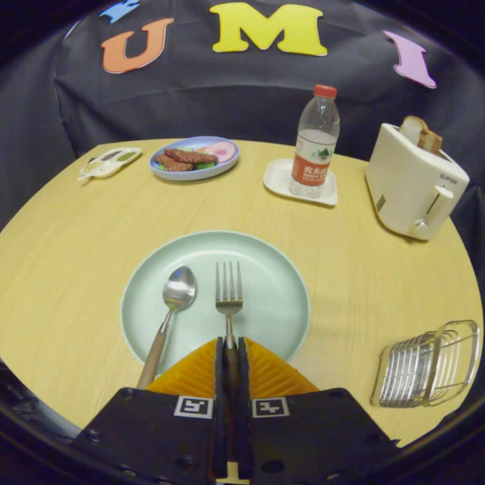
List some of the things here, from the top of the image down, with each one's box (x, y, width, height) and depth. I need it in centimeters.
- plastic water bottle: [289, 85, 51, 113]; 24.6 cm
- blue oval plate: [150, 136, 90, 45]; 50.0 cm
- brown sausage: [164, 149, 54, 15]; 41.9 cm
- brown sausage: [156, 154, 38, 18]; 41.5 cm
- white square plate: [263, 159, 74, 47]; 41.5 cm
- light green plate: [121, 231, 189, 142]; 22.6 cm

